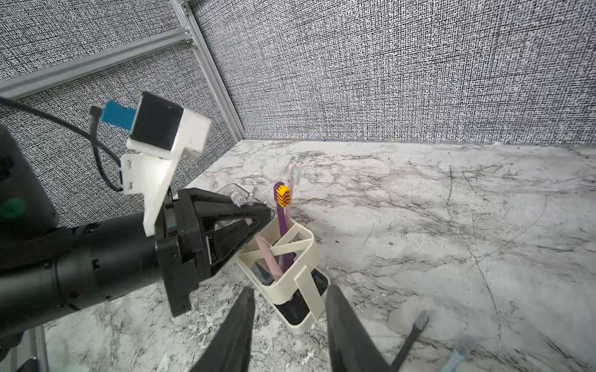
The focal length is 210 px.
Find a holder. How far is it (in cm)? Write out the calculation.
Pixel: (299, 278)
Endpoints: (263, 295), (317, 252)
Span in pixels = sqrt((317 - 263)**2 + (295 - 252)**2) = 69 px
Physical span ~ 7.4 cm
Distance from the camera = focal length * physical span / span in pixels = 210 * 7.4 / 69 = 22.5 cm
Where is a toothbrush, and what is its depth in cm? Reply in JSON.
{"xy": [421, 321], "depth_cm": 25.2}
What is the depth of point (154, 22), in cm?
63.9
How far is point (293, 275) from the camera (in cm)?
22.6
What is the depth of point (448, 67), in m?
0.403
